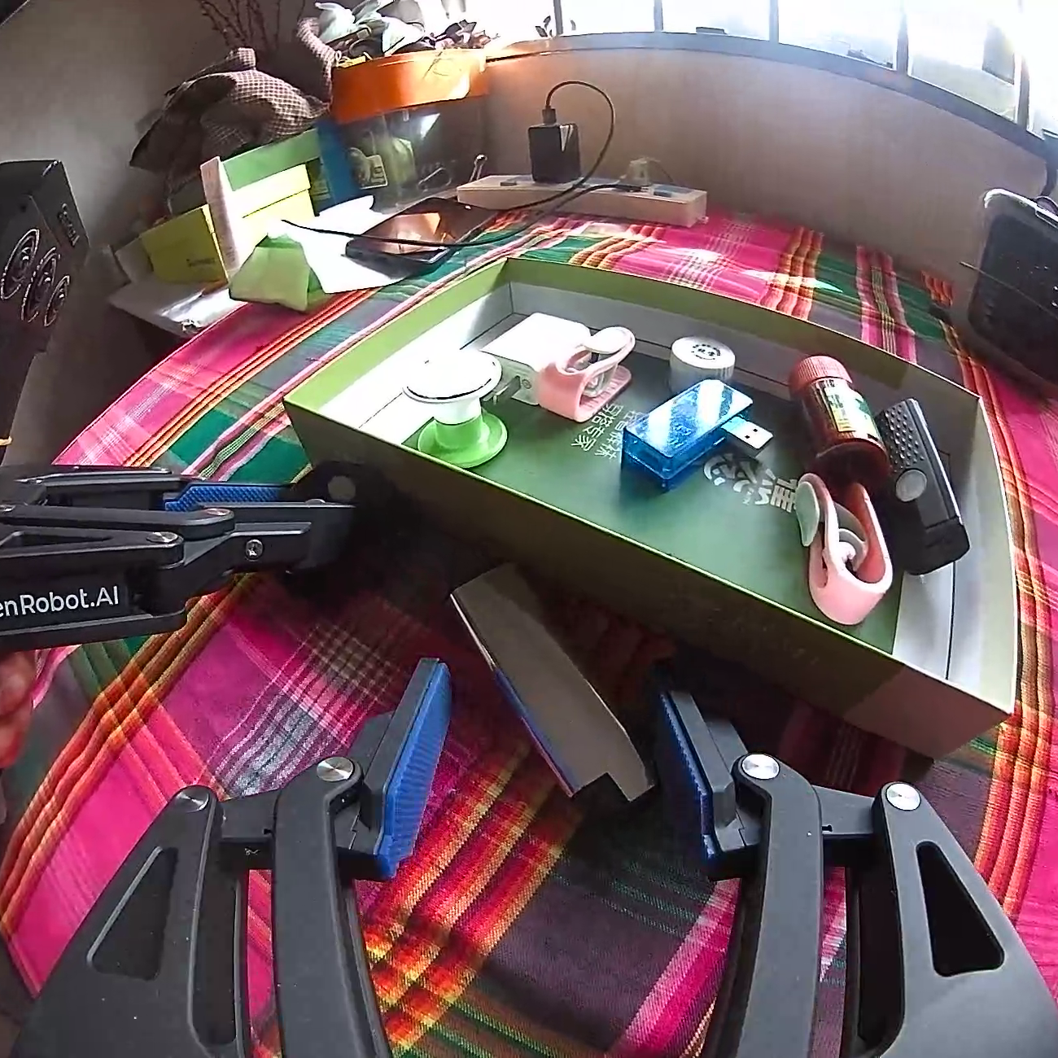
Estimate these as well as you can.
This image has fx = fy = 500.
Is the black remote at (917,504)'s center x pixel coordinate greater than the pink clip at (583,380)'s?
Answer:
yes
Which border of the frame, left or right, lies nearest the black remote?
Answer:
right
